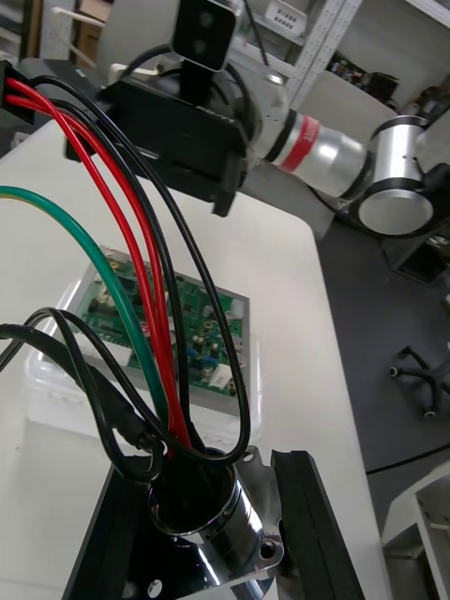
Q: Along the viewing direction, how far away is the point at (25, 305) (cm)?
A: Approximately 50.1 cm.
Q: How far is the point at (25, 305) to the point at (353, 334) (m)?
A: Straight line: 1.900 m.
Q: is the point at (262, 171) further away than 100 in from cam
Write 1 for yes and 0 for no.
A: 0
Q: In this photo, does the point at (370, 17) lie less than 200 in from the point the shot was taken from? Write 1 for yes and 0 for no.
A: 1
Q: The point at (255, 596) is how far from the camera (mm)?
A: Its depth is about 84 mm.
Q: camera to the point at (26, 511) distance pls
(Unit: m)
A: About 0.346 m from the camera.
